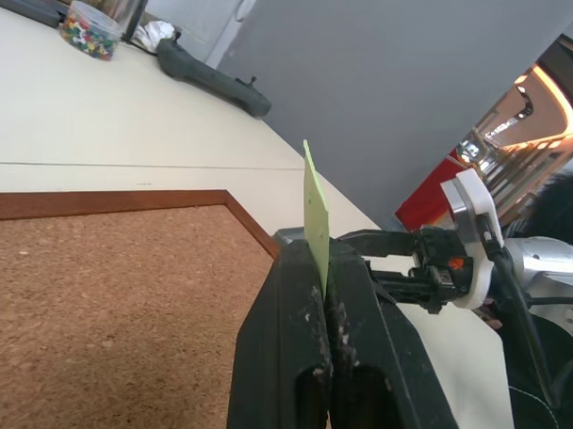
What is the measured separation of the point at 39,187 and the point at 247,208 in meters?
0.19

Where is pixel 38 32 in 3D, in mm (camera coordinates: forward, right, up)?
(400, -275, 202)

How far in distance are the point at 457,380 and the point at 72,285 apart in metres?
0.36

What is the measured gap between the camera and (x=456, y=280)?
0.28 metres

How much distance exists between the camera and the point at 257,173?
18.61 inches

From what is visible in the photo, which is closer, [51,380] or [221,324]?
[51,380]

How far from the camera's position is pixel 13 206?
0.593 ft

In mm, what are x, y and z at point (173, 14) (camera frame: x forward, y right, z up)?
(709, -218, 389)

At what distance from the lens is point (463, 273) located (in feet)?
0.93

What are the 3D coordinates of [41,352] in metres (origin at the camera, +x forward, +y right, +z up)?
(0.139, -0.094, -0.053)

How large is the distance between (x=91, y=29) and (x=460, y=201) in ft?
1.46

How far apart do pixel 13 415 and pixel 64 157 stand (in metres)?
0.18

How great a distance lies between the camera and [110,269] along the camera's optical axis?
0.19 metres

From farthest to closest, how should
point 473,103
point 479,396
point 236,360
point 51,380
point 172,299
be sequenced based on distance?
point 473,103 > point 479,396 > point 172,299 > point 51,380 > point 236,360

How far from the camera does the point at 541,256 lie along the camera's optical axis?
294mm

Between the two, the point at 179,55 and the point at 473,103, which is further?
the point at 473,103

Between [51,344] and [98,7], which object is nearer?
[51,344]

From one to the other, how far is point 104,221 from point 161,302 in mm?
63

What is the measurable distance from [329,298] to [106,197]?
0.674 feet

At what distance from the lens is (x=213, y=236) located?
0.27 m

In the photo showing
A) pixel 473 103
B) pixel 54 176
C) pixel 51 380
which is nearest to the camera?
pixel 51 380

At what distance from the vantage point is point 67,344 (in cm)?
14.6

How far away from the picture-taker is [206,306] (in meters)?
0.21
